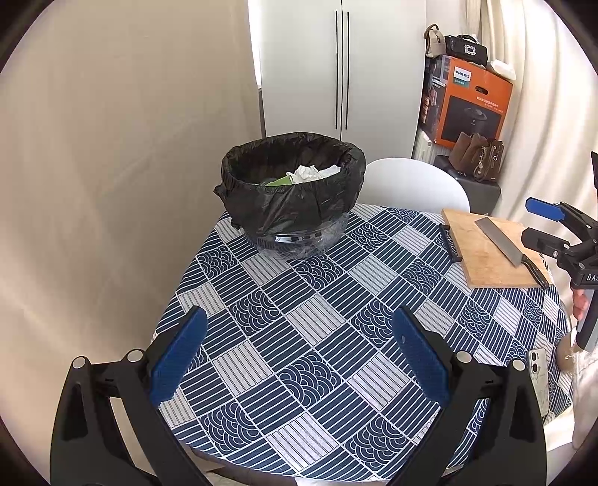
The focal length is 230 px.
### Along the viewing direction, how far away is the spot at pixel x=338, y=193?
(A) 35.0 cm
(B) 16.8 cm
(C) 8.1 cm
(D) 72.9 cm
A

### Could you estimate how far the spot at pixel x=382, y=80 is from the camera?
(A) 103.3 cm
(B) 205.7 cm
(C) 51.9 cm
A

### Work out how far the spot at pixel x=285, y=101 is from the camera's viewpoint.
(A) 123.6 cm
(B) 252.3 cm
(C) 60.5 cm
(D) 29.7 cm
A

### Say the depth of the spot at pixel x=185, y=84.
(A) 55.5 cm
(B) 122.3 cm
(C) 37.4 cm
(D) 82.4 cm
A

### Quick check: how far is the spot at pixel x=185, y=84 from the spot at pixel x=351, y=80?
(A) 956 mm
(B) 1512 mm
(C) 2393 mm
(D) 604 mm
A

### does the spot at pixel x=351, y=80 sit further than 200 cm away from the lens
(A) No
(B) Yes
A

